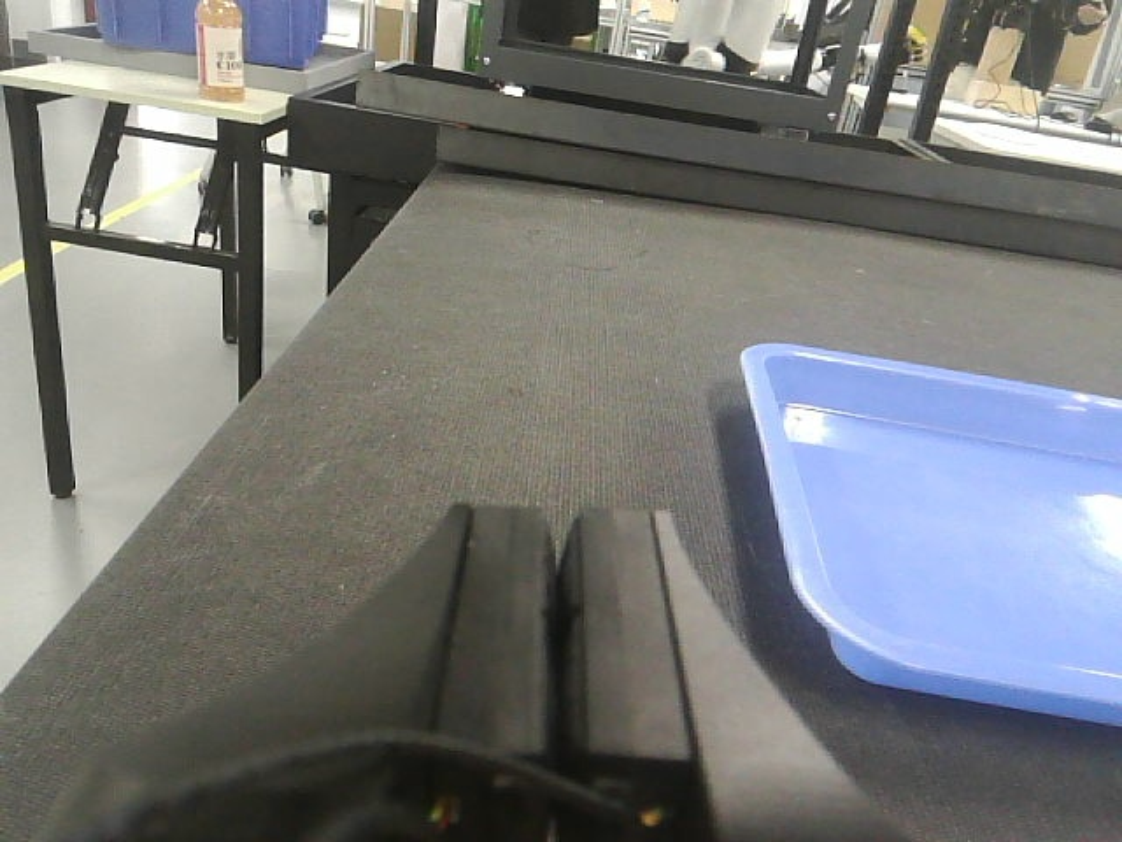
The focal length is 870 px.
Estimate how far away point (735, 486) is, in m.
0.430
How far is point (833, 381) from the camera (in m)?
0.513
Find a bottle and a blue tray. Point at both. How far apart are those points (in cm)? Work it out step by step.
Bottle: at (216, 51), depth ≈ 122.7 cm
Blue tray: at (949, 500), depth ≈ 44.6 cm
Offset in the image plane ≈ 84.0 cm
Depth offset = 122.7 - 44.6 = 78.1 cm
Total distance = √(offset in the image plane² + depth offset²) = √(84.0² + 78.1²) = 114.7 cm
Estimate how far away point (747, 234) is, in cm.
87.4
